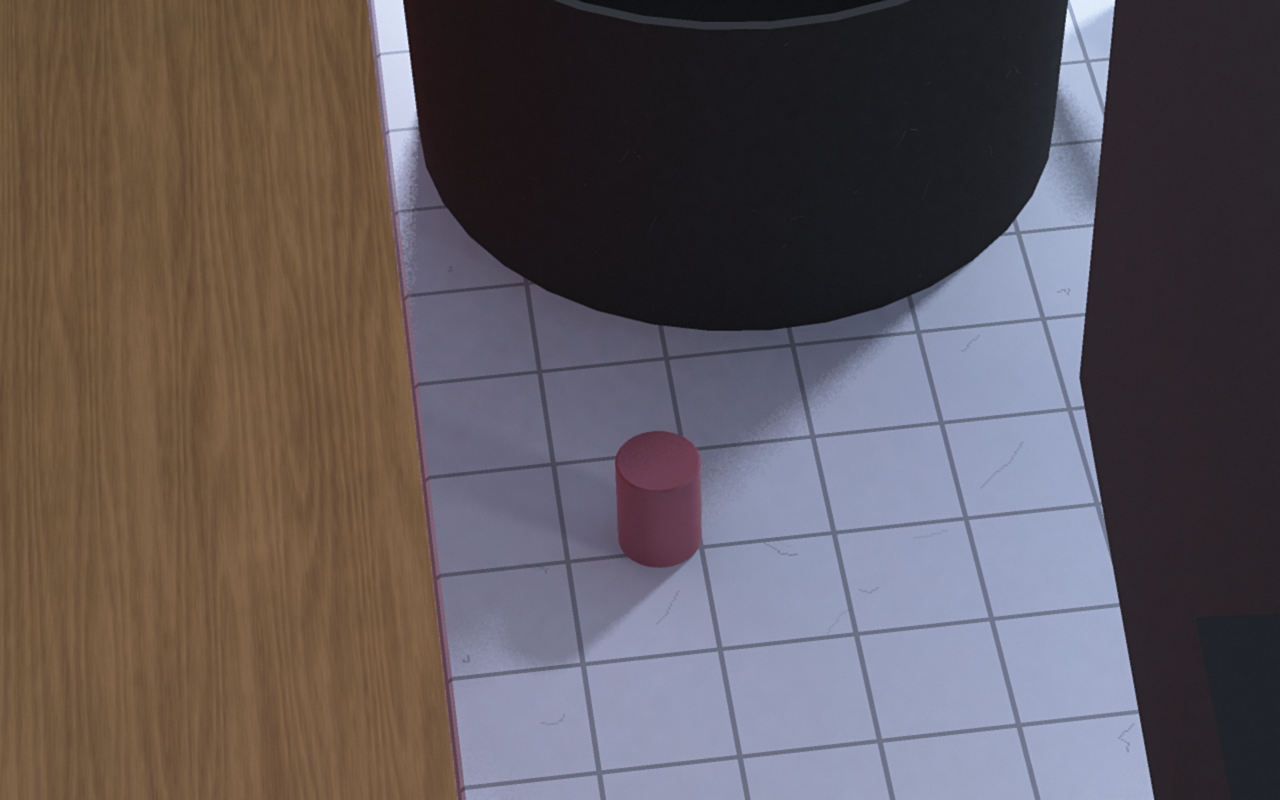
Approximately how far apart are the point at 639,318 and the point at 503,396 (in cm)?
4.8

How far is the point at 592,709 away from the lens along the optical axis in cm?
92.8

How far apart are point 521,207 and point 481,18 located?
0.067 metres

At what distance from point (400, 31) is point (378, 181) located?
1015mm

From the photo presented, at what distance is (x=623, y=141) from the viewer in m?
0.977

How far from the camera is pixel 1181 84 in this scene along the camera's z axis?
72.8cm

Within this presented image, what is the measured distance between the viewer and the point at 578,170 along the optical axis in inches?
39.07

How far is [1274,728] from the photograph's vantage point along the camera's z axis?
0.563 metres

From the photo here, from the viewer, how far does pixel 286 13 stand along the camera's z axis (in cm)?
224.3

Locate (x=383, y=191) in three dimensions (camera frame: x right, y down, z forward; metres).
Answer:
(-0.153, -0.124, 2.126)

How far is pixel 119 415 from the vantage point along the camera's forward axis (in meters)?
2.001

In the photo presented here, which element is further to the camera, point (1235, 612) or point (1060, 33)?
point (1060, 33)

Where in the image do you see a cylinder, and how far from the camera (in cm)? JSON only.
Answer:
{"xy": [658, 499], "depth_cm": 94.1}

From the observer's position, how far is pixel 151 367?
2.027m

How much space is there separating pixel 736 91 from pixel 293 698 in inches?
37.54

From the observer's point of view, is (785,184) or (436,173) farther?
(436,173)

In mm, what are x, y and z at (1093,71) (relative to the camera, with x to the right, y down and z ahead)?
(140, -101, 1100)

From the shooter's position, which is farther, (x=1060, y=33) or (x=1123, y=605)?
(x=1060, y=33)
